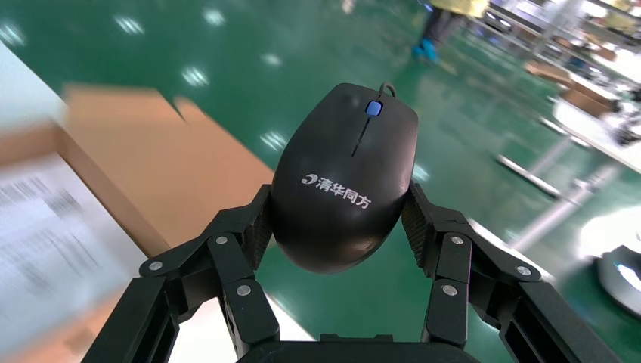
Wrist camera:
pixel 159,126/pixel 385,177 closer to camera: pixel 385,177
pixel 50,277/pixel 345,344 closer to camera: pixel 345,344
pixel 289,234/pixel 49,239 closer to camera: pixel 289,234
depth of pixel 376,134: 138 millimeters
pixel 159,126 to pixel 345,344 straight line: 421 millimeters
